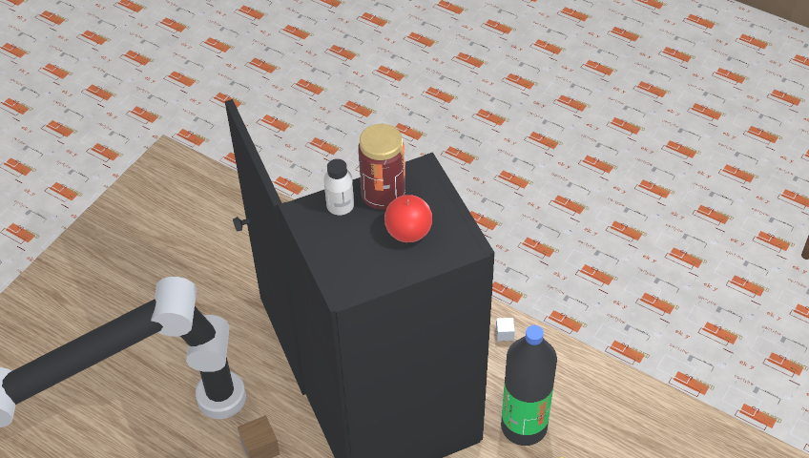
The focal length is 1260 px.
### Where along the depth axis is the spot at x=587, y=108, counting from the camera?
about 4.07 m

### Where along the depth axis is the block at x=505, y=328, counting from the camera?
about 2.47 m

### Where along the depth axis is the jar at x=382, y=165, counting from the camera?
about 1.88 m

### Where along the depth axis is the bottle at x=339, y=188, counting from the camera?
about 1.91 m

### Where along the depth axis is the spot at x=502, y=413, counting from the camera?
about 2.33 m

